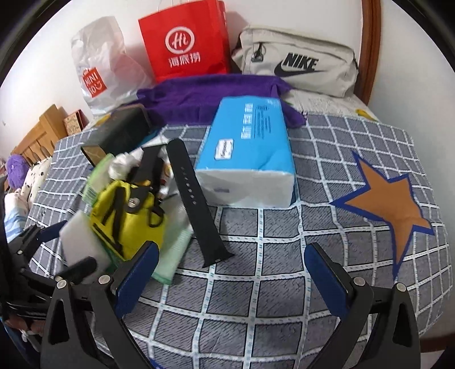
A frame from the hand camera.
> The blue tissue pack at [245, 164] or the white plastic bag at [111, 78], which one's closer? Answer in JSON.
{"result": "blue tissue pack"}
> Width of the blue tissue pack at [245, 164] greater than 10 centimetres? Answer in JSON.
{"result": false}
